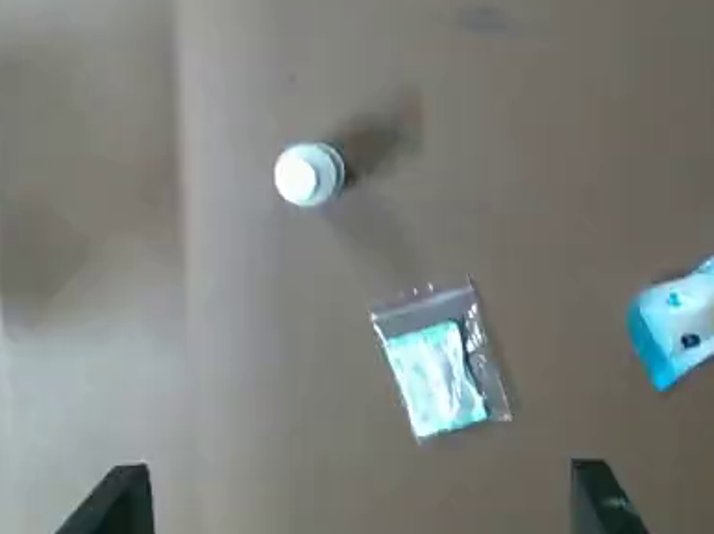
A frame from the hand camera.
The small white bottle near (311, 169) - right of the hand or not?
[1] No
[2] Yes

1

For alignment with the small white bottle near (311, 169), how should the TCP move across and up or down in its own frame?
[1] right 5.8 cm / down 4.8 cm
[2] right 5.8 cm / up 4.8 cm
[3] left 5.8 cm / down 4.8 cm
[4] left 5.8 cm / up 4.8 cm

4

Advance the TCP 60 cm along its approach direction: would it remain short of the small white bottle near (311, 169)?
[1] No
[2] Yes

1

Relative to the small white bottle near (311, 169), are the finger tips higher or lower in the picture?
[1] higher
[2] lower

2

